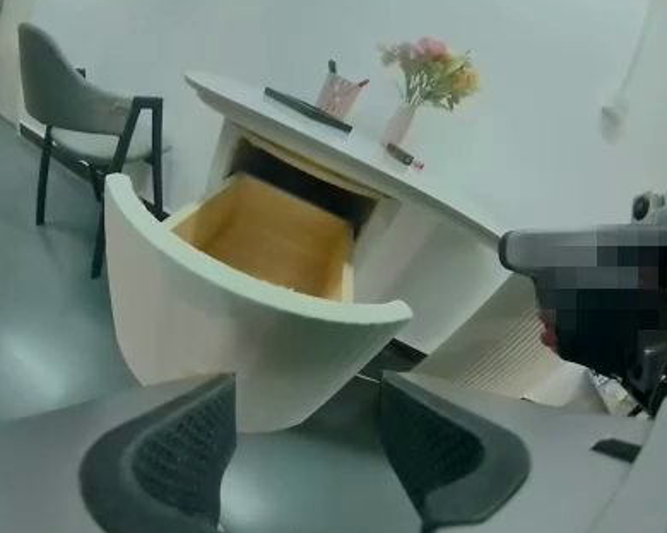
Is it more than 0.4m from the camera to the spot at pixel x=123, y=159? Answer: Yep.
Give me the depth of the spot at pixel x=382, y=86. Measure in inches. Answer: 28.0in.
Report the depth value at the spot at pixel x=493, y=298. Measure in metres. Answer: 0.707m.
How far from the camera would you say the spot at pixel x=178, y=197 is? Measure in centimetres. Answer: 103.1cm.
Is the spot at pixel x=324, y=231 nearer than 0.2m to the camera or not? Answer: Nope.
